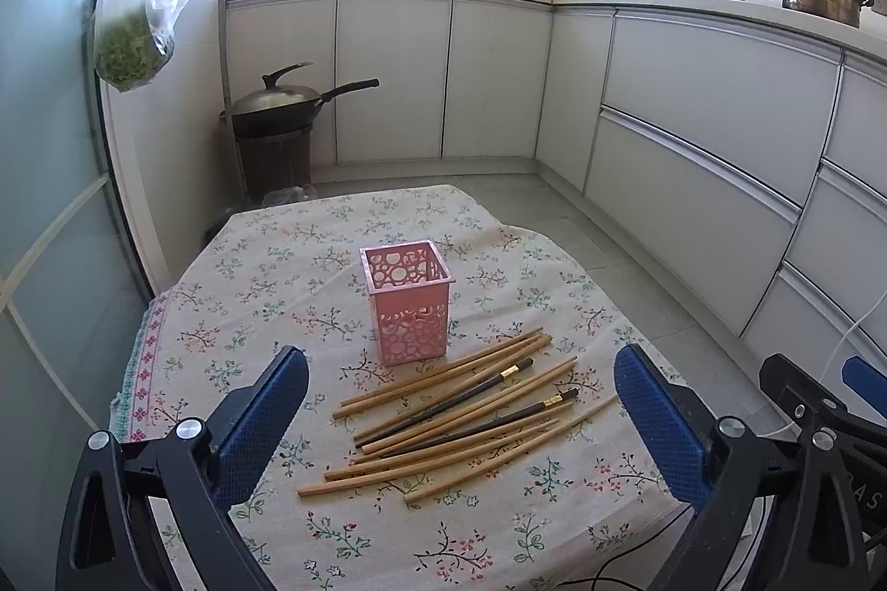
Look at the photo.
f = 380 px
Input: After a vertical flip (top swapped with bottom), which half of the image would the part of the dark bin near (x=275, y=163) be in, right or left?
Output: left
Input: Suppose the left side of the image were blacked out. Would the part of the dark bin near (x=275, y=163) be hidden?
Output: yes
